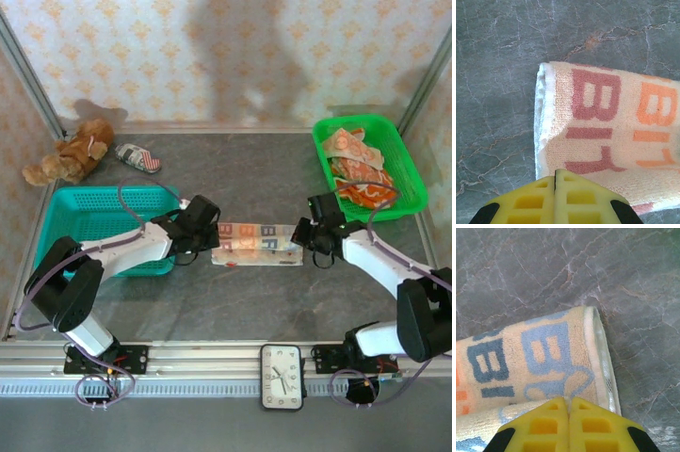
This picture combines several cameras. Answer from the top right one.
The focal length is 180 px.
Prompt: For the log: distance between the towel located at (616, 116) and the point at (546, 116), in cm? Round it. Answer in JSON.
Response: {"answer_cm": 6}

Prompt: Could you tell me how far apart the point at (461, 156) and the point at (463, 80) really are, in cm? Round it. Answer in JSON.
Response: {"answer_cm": 5}

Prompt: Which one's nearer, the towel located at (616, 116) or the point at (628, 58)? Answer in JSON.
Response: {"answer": "towel located at (616, 116)"}

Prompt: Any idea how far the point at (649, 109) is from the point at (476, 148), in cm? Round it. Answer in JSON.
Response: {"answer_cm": 14}

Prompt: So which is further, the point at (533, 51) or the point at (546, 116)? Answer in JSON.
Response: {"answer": "point at (533, 51)"}

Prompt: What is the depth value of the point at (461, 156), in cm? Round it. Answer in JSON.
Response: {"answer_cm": 12}

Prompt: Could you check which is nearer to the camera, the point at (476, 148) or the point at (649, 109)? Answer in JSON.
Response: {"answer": "point at (476, 148)"}

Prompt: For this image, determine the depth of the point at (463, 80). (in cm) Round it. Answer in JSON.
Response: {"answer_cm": 12}

